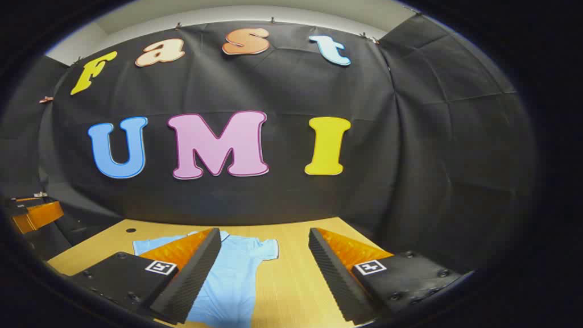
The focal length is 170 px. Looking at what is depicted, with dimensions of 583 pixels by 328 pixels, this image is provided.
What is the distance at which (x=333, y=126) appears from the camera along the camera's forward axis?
667 mm

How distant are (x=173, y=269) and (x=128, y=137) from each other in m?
0.741

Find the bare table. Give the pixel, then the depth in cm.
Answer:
[293,285], 34.6 cm

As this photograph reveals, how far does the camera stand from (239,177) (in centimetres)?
63.5

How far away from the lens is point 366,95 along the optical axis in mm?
659

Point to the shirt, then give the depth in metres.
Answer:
[232, 285], 0.324 metres

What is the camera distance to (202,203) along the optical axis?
63.1 cm

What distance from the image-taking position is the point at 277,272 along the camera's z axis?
0.414m

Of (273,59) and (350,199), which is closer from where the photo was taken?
(273,59)

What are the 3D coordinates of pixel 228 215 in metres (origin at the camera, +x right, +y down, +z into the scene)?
(-0.267, 0.255, 0.678)

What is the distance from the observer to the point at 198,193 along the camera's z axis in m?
0.611

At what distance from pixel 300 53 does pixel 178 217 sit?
3.138 feet

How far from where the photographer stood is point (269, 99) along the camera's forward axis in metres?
0.568

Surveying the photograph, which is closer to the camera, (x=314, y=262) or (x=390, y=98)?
(x=314, y=262)

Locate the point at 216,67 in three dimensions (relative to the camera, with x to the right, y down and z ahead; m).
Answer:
(-0.248, -0.399, 0.477)

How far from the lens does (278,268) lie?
438 millimetres

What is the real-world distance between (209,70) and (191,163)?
1.325 feet

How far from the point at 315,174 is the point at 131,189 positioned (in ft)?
2.820
